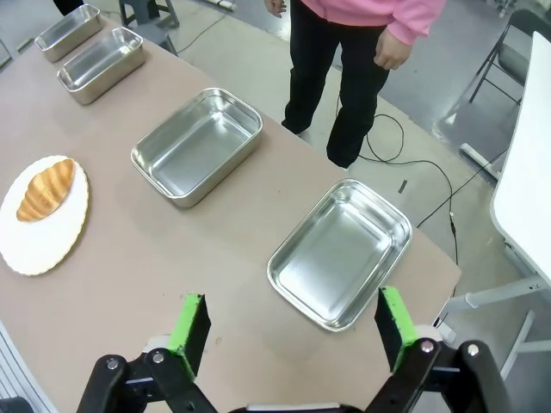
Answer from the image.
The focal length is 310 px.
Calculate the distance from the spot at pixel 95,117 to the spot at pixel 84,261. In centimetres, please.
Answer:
28.8 cm.
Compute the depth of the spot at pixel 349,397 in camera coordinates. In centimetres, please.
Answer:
35.9 cm.
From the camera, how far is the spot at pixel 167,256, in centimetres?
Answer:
42.3 cm.
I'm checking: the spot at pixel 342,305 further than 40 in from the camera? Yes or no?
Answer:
No.
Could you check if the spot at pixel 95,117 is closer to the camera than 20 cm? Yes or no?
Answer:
No.
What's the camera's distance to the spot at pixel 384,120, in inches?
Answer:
65.9 in.
